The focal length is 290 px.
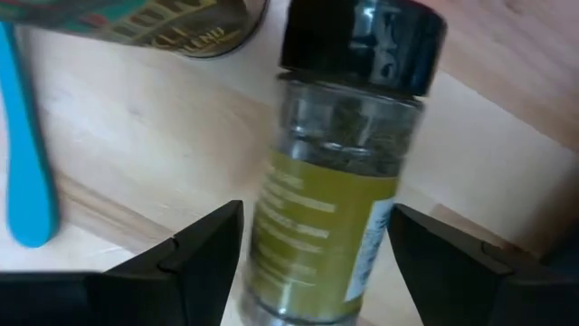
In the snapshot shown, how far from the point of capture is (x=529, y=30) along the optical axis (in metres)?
0.106

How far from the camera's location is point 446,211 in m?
0.126

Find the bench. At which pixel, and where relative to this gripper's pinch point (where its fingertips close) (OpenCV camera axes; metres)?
(155, 163), offset (-0.067, -0.019, 0.013)

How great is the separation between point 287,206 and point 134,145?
0.076 m

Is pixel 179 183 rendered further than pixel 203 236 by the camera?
Yes

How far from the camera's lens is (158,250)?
0.224 feet

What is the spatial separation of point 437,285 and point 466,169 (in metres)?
0.063

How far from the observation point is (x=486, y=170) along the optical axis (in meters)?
0.120

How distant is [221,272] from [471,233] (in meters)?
0.109

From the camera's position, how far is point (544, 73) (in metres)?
0.110

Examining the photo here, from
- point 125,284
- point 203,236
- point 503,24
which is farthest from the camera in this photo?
point 503,24

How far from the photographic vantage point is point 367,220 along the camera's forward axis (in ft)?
0.274

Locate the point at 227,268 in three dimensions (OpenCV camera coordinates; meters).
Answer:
(-0.019, 0.031, 0.088)

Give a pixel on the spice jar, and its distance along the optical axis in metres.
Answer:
(339, 182), 0.079 metres

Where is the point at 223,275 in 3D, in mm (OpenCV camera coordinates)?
(-19, 32, 85)

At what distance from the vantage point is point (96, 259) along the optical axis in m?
0.135

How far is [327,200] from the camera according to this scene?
80 mm

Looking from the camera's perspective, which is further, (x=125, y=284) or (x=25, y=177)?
(x=25, y=177)

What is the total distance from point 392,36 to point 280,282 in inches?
2.87
